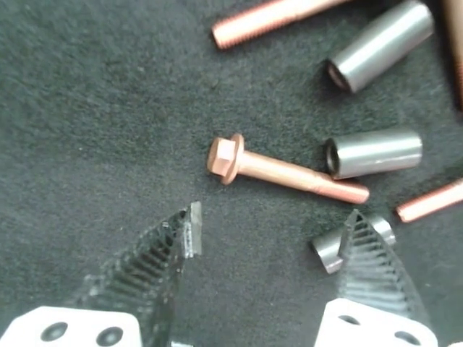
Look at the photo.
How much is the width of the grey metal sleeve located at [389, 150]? Approximately 1.6 cm
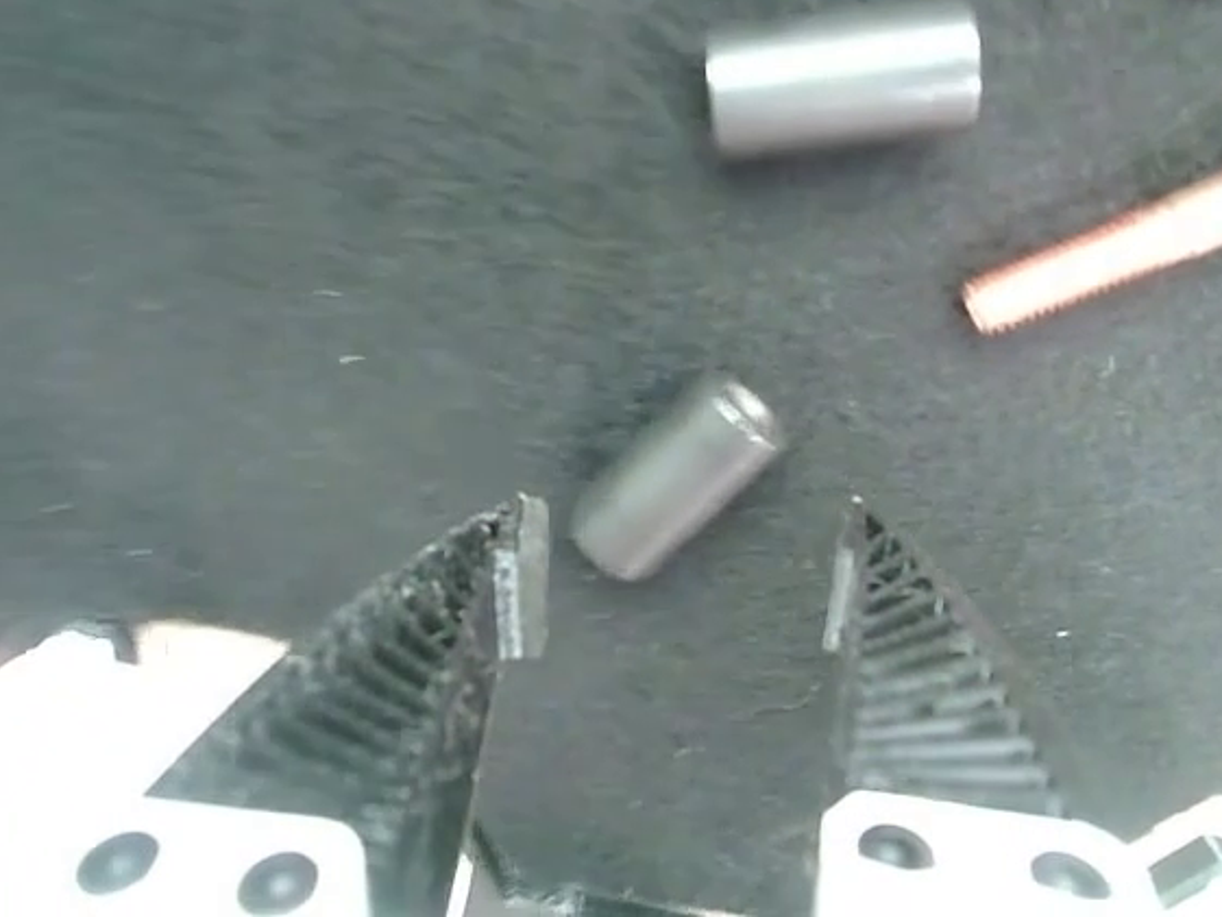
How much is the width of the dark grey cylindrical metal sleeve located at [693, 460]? Approximately 1.9 cm
